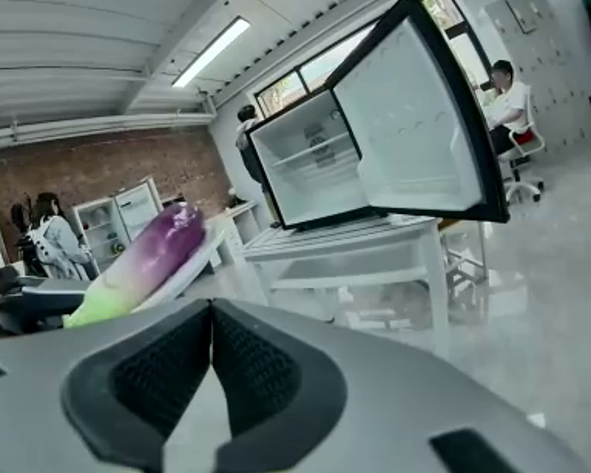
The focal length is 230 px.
Range to the eggplant at (x=138, y=262)? Report lengths in metres.
=> 0.15
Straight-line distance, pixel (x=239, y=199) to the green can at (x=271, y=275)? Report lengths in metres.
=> not in frame
Locate any mini fridge and estimate the distance from the camera (metres).
=> (x=318, y=164), 1.07m
